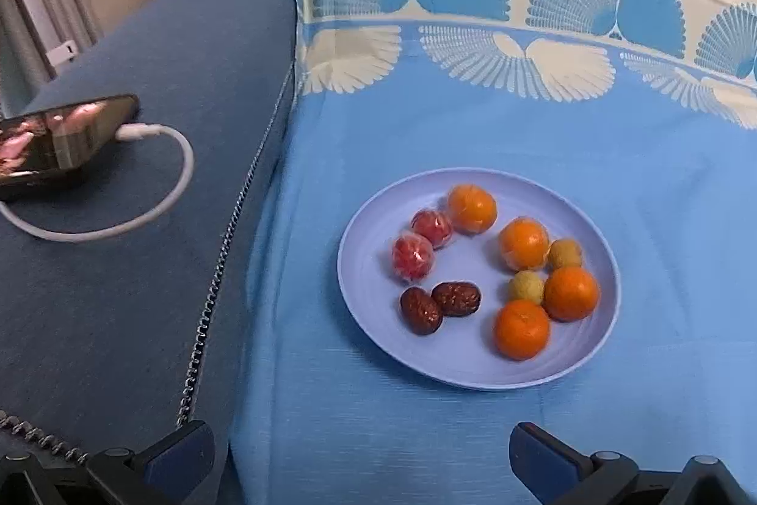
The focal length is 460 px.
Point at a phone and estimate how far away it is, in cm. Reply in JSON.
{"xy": [27, 154], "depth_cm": 18.0}
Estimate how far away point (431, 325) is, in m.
0.29
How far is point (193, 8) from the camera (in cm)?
35.8
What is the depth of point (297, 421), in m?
0.26
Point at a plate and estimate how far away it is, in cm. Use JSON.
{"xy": [458, 355], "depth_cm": 28.4}
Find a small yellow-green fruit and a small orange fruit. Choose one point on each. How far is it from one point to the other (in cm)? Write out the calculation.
Small yellow-green fruit: pixel (525, 286), depth ~ 28.6 cm
Small orange fruit: pixel (522, 328), depth ~ 26.7 cm
Gap across the image ~ 2.8 cm
Depth gap = 28.6 - 26.7 = 1.9 cm
Straight-line distance = sqrt(gap across the image**2 + depth gap**2) = sqrt(2.8**2 + 1.9**2) = 3.4 cm
